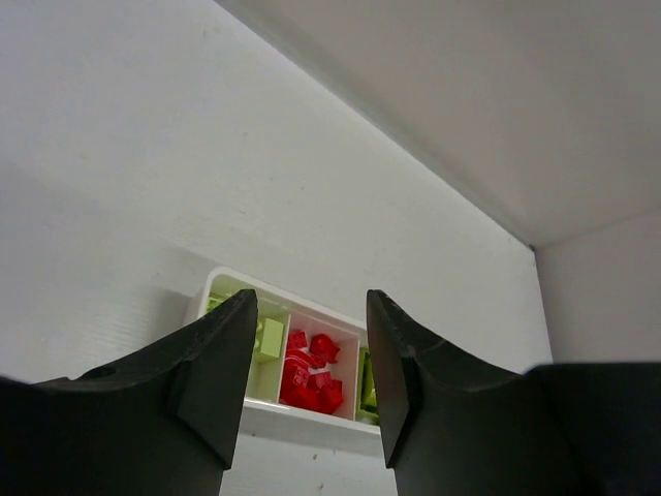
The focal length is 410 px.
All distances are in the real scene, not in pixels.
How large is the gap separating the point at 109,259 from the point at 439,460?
324mm

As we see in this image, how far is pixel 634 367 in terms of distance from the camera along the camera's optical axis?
34 mm

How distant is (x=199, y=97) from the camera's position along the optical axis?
437mm

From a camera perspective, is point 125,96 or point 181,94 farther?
point 181,94

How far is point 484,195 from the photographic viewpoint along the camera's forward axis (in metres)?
0.804

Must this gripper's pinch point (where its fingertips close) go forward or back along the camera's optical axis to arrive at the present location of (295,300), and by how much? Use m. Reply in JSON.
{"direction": "forward", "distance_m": 0.202}

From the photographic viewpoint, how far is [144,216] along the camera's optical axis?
352 mm

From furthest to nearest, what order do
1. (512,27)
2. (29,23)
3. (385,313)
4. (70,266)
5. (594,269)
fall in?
(594,269)
(512,27)
(29,23)
(70,266)
(385,313)

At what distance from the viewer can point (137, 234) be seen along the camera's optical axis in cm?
34.3

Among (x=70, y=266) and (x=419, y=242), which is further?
(x=419, y=242)

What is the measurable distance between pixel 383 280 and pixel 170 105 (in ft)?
1.058

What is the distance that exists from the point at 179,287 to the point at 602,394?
1.163 ft

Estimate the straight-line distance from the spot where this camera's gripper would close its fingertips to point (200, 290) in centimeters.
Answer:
18.8

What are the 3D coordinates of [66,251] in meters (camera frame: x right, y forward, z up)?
(-0.202, 0.303, 0.002)

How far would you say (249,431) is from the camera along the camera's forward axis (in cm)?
34.8

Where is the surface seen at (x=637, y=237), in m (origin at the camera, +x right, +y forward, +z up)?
(0.612, 0.801, 0.034)

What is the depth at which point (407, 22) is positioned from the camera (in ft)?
1.746

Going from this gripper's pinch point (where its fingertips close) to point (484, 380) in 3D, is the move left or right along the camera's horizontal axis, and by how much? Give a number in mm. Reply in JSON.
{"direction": "right", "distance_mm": 31}

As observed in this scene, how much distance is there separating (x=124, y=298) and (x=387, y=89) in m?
0.491

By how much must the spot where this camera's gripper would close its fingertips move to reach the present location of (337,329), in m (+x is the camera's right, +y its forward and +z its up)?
(0.010, 0.246, -0.057)

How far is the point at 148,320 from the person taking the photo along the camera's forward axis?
0.325m

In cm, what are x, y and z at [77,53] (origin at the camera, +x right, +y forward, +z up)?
(-23.2, 36.3, 18.2)

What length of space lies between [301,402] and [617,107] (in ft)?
2.071

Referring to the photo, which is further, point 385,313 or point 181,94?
point 181,94

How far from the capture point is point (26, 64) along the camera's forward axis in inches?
13.01

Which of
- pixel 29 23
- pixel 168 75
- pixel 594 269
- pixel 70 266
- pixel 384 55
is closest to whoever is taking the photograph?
pixel 70 266

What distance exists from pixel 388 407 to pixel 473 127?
0.659 m
